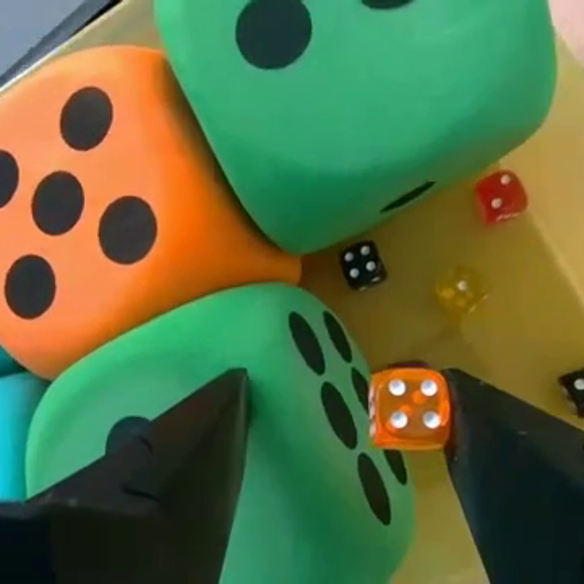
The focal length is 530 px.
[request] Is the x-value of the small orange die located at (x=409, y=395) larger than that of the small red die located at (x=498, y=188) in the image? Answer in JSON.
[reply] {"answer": "no"}
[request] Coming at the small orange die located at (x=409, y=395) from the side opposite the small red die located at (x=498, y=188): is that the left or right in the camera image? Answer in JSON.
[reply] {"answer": "left"}
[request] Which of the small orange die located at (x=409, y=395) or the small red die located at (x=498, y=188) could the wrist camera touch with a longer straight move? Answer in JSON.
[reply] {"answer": "the small red die"}
